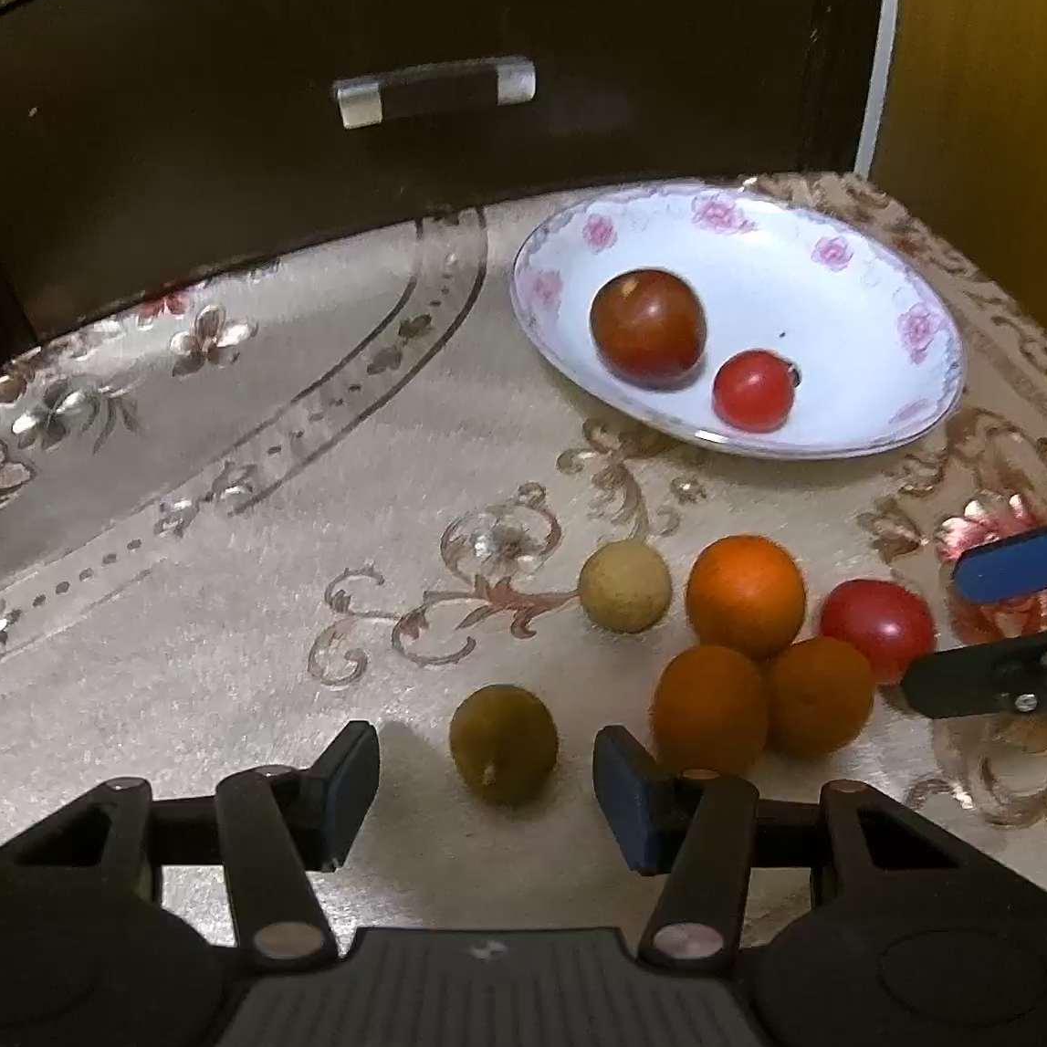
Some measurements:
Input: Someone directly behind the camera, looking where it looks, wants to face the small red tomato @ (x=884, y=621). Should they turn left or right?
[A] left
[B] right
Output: B
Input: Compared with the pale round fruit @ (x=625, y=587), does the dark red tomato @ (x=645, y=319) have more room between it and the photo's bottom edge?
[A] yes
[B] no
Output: A
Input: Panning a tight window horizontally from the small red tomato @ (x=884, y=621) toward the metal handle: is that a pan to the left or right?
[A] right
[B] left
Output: B
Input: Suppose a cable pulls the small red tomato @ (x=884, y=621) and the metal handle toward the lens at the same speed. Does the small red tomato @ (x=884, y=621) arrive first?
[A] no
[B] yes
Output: B
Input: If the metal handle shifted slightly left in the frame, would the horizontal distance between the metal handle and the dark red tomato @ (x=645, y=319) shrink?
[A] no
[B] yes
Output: A
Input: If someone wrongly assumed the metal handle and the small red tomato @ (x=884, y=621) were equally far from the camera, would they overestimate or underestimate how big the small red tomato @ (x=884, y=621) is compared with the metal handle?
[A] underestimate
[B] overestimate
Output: B
